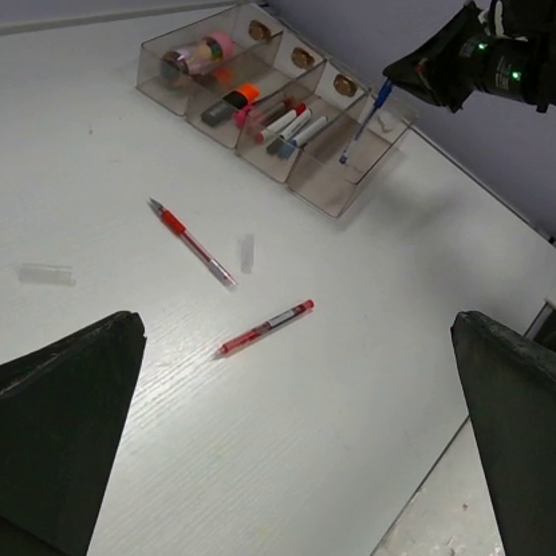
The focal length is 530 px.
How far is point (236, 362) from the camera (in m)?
0.47
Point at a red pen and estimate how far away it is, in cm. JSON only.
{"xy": [169, 219], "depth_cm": 53.6}
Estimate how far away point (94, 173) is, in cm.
54.5
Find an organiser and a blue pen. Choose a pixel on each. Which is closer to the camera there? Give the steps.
Organiser: at (231, 71), depth ≈ 72.8 cm
Blue pen: at (386, 87), depth ≈ 63.5 cm
Compare the depths: 63.5 < 72.8
Answer: blue pen
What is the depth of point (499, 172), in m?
0.84
